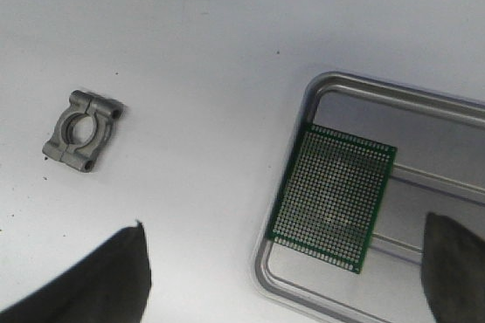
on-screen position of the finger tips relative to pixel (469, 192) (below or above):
Below.
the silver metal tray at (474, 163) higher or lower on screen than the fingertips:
Higher.
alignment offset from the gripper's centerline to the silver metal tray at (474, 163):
Right: 11.4 centimeters, down: 3.5 centimeters.
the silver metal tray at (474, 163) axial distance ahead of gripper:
13.9 centimeters.
